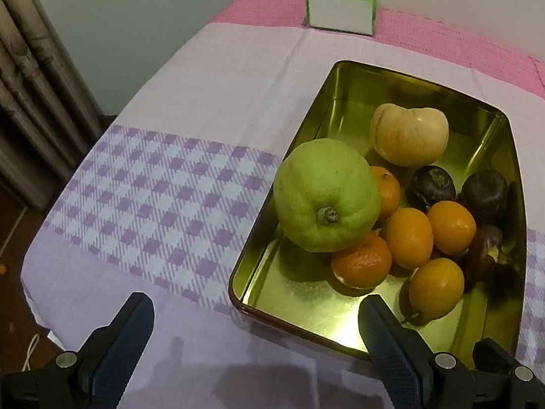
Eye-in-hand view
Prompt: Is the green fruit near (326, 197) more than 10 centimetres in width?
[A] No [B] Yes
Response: A

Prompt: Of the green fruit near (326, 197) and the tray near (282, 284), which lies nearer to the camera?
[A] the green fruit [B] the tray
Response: A

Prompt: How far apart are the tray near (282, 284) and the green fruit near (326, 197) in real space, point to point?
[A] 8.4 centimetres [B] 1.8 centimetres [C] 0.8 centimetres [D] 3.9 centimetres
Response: A

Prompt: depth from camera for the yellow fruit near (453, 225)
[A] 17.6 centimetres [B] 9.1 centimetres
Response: A

